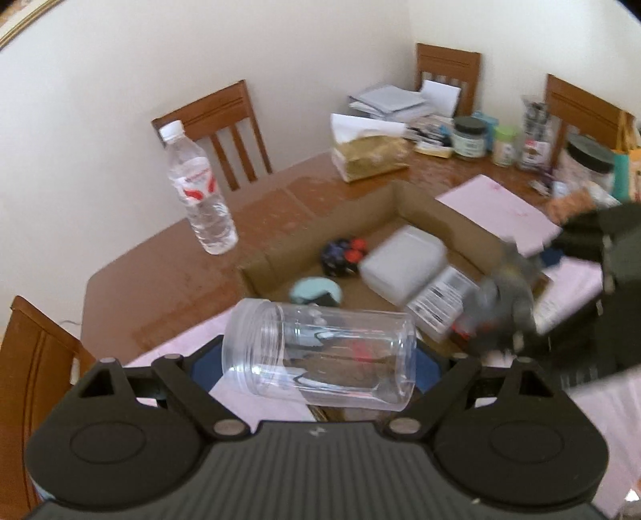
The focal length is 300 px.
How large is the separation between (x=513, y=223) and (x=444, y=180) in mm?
157

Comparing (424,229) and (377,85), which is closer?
(424,229)

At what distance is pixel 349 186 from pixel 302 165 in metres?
0.15

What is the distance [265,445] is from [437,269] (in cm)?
29.3

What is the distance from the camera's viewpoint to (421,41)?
1103 millimetres

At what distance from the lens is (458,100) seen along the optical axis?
1085mm

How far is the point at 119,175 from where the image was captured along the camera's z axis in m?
0.95

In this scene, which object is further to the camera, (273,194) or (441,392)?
(273,194)

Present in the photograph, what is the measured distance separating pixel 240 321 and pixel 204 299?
309 millimetres

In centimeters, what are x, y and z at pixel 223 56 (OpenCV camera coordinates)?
(-35.5, -81.2, 88.2)

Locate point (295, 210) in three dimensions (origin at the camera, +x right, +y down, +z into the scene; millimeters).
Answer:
(-38, -102, 510)

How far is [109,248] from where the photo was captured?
1.08 metres

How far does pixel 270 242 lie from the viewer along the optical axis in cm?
46.2

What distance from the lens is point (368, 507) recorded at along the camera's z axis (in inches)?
1.46

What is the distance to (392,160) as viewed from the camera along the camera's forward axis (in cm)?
51.7

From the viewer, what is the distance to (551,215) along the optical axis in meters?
0.37

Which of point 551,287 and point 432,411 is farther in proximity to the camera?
point 551,287

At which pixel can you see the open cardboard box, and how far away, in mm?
(440, 208), 338 mm
